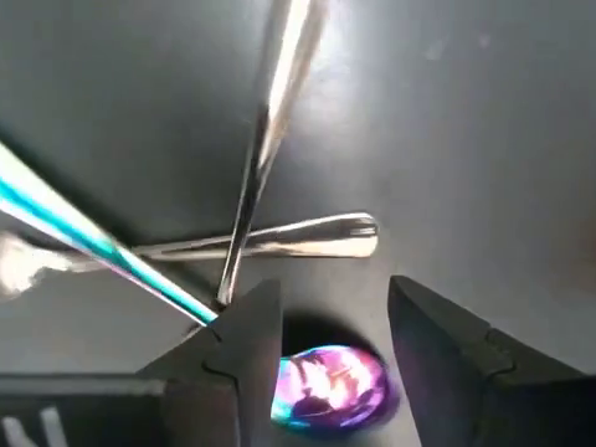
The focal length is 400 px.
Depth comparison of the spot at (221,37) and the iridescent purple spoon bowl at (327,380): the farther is the iridescent purple spoon bowl at (327,380).
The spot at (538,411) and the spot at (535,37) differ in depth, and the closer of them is the spot at (538,411).
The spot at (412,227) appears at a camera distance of 5.9 inches.
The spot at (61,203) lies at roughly 5.0 inches from the camera.
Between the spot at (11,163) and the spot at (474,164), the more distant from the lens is the spot at (474,164).
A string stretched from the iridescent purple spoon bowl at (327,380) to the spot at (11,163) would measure 5.1 inches.
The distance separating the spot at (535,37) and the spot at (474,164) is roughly 1.8 inches.
